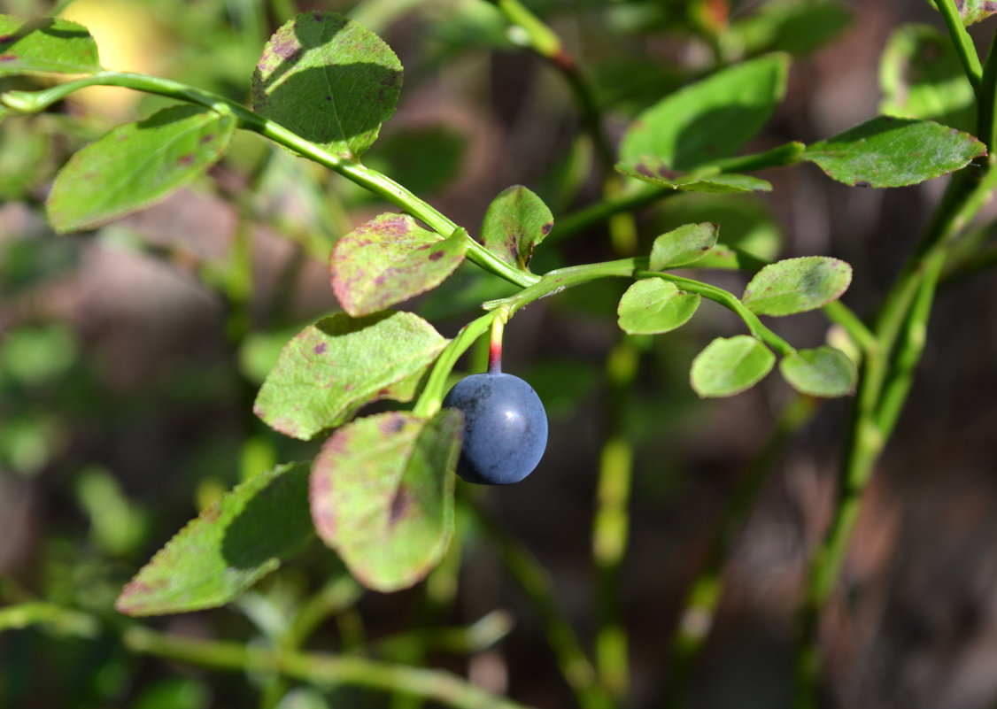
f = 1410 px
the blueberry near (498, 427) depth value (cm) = 9.4
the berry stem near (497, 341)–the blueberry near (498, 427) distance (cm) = 0.6
